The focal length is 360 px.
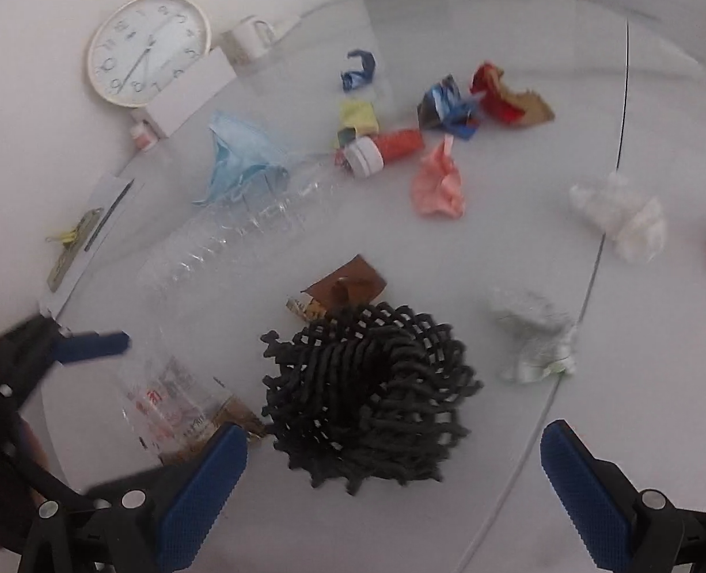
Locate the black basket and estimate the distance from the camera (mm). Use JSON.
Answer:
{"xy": [371, 395], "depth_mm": 161}

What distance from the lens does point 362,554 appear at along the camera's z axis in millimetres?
160

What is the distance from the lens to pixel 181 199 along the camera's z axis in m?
0.412

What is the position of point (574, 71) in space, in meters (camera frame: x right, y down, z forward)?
(0.264, -0.284, 0.320)

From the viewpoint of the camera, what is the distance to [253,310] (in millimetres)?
274

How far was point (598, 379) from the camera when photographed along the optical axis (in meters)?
0.165

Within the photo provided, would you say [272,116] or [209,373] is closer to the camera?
[209,373]

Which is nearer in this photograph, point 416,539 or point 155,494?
point 155,494

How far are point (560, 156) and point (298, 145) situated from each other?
0.892 feet

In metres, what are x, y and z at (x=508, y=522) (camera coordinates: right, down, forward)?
(0.081, 0.125, 0.145)

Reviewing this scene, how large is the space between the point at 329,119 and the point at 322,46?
1.048 feet

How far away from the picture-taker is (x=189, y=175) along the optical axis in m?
0.442

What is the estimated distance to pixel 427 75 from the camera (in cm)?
38.4

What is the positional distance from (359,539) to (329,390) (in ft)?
0.312

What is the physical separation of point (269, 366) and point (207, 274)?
0.418 feet

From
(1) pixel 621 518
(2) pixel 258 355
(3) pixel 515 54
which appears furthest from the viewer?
(3) pixel 515 54

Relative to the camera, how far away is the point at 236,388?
243 mm

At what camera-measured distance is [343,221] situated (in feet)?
0.948
